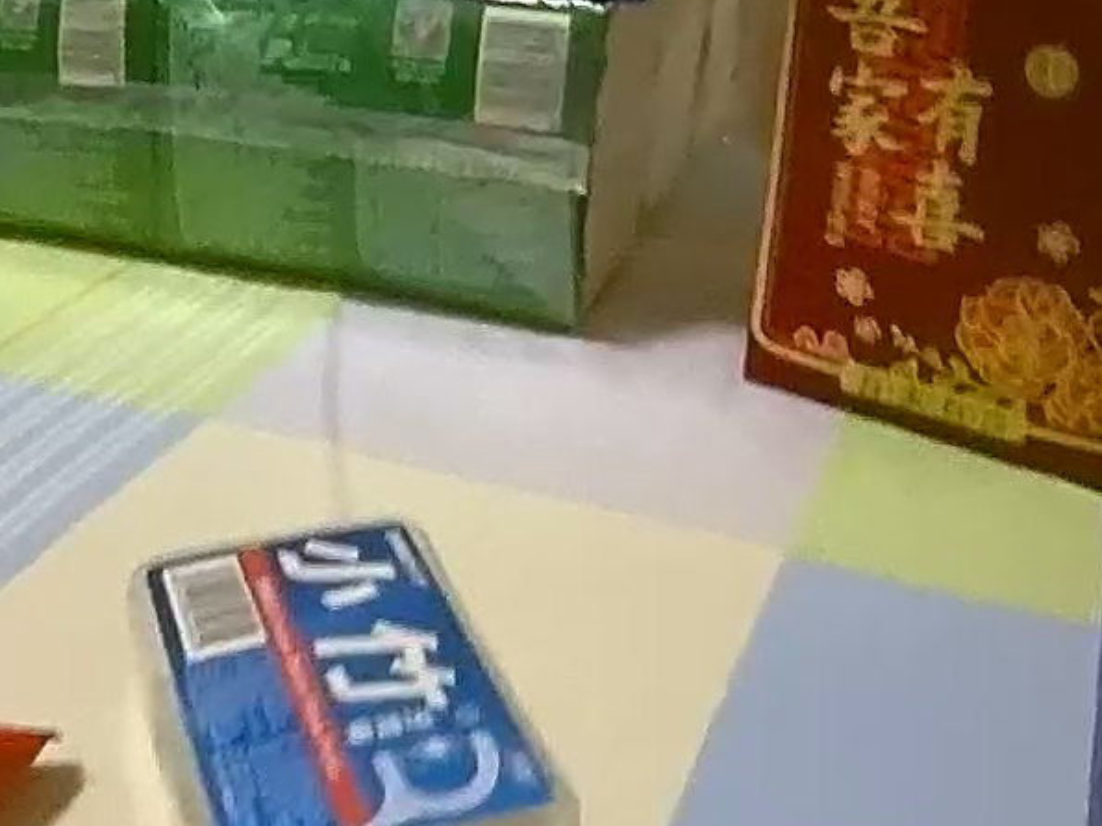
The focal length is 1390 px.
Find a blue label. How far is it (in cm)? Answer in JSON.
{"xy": [341, 706], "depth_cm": 20.9}
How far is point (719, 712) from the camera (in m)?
0.259
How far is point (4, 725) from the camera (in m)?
0.250
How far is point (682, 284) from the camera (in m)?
0.415
